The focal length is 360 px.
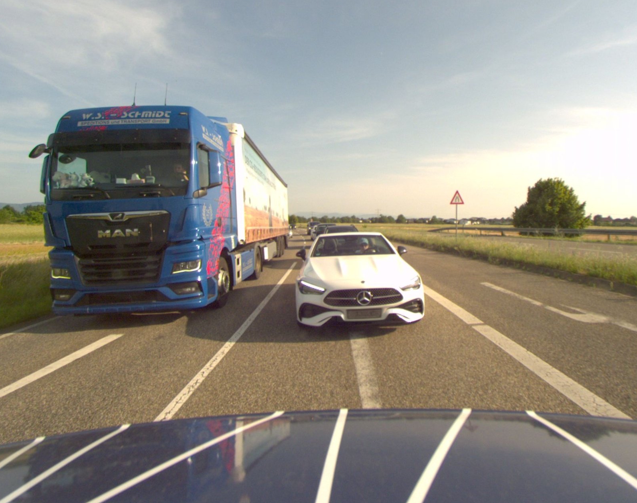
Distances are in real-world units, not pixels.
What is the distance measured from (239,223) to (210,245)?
2.23 meters

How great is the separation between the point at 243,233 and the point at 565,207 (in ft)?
104

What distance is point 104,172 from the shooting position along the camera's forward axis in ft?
24.6

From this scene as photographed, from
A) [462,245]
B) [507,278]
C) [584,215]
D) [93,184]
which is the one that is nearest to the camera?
[93,184]

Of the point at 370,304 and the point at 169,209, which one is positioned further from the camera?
the point at 169,209

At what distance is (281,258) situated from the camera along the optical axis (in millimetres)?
18093

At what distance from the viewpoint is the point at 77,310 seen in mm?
5873

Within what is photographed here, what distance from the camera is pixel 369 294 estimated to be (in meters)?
4.74

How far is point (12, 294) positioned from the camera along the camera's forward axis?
463 inches

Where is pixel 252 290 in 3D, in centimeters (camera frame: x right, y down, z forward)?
(-170, 101, 976)

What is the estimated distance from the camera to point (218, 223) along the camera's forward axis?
23.1ft

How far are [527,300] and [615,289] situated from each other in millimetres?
1897

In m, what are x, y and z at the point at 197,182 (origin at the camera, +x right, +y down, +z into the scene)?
(-1.99, -1.15, 6.15)

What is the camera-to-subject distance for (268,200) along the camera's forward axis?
534 inches

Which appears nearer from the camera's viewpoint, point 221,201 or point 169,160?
point 169,160

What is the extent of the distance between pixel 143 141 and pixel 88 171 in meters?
1.88

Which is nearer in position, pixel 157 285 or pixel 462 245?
pixel 157 285

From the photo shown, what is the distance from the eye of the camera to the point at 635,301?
20.9 ft

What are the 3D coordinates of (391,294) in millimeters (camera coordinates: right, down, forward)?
(981, 564, 4800)

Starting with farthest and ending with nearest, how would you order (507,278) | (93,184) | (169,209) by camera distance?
(507,278)
(93,184)
(169,209)

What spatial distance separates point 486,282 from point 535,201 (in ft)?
92.5

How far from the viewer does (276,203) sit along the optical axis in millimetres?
15873

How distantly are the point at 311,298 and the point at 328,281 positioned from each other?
1.36 feet
